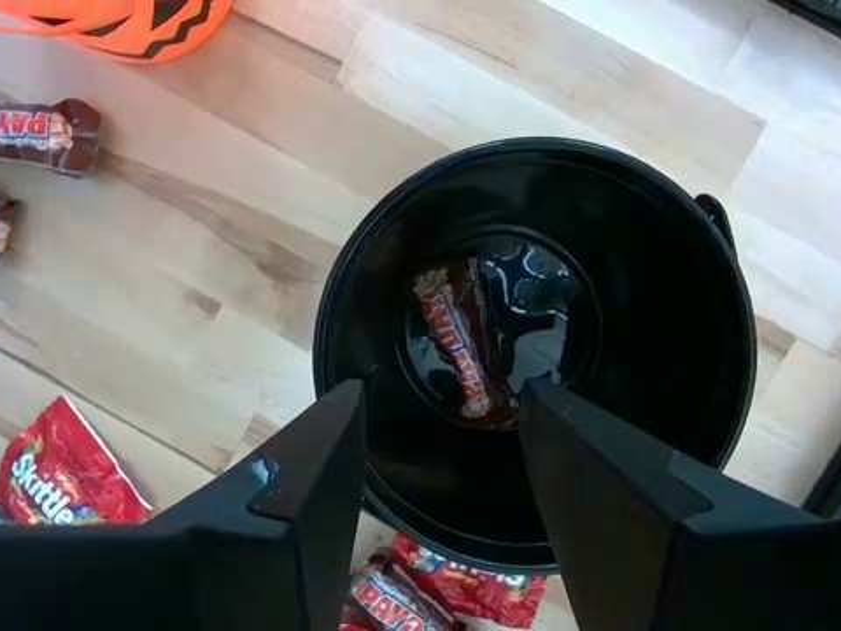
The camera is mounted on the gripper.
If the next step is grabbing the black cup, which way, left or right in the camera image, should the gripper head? Right.
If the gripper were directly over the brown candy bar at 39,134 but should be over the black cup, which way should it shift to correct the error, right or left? Right.
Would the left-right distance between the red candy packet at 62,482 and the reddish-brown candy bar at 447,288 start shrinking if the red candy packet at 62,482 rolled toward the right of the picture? Yes.
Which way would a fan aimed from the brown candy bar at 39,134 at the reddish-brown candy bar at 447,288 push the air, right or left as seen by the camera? Right.
